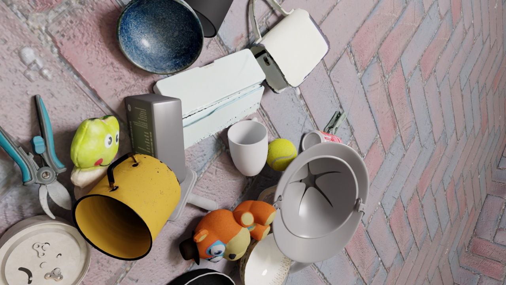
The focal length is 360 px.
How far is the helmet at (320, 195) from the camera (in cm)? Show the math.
Endpoints: (321, 142), (321, 261)
True span ≈ 23.8 cm
Span in the image = 261 - 142 = 119 px
Depth = focal length × true span / span in the image = 360 × 23.8 / 119 = 72.0 cm
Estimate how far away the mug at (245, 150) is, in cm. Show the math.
Endpoints: (247, 120), (247, 176)
True span ≈ 10.7 cm
Span in the image = 176 - 120 = 56 px
Depth = focal length × true span / span in the image = 360 × 10.7 / 56 = 68.8 cm
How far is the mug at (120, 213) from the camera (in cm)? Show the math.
Endpoints: (167, 166), (92, 247)
True span ≈ 13.7 cm
Span in the image = √((167 - 92)² + (247 - 166)²) = 110 px
Depth = focal length × true span / span in the image = 360 × 13.7 / 110 = 44.8 cm
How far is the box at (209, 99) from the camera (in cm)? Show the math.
Endpoints: (182, 117), (265, 74)
True span ≈ 15.8 cm
Span in the image = √((265 - 182)² + (117 - 74)²) = 93 px
Depth = focal length × true span / span in the image = 360 × 15.8 / 93 = 61.2 cm
